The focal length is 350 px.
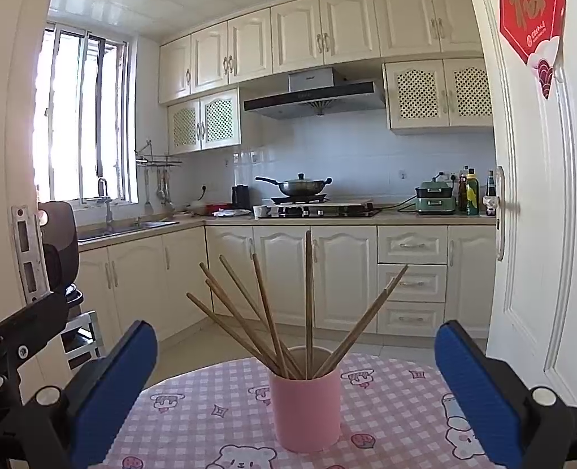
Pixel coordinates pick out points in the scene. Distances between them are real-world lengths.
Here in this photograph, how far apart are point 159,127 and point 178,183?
522 millimetres

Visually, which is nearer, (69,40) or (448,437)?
(448,437)

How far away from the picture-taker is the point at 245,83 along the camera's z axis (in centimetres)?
232.8

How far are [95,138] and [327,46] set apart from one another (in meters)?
1.764

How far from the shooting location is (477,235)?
5.473ft

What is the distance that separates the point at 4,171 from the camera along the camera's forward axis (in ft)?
1.134

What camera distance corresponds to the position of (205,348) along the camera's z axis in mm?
2092

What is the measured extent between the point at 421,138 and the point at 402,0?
952mm

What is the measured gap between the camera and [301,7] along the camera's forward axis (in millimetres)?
2013

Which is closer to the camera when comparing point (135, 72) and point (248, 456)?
point (248, 456)

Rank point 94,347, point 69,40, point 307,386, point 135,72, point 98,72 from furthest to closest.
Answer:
point 135,72 > point 98,72 > point 69,40 > point 94,347 > point 307,386

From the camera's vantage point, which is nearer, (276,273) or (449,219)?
(449,219)

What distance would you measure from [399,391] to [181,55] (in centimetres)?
285.3

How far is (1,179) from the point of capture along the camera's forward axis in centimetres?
34.0

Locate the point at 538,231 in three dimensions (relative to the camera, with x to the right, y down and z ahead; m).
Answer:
(0.499, -0.001, 0.567)

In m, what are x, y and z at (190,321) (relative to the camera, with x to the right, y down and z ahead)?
(-0.669, 0.599, 2.277)

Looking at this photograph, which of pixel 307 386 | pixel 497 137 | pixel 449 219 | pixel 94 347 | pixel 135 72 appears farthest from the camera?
pixel 135 72

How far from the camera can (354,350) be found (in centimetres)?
195.4

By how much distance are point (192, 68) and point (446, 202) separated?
2.108 m

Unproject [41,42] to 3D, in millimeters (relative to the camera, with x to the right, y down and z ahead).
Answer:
(-379, -288, 370)

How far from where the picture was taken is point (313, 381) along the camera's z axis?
32.9 centimetres

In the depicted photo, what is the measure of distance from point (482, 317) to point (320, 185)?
1329 millimetres

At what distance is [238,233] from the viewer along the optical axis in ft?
7.561
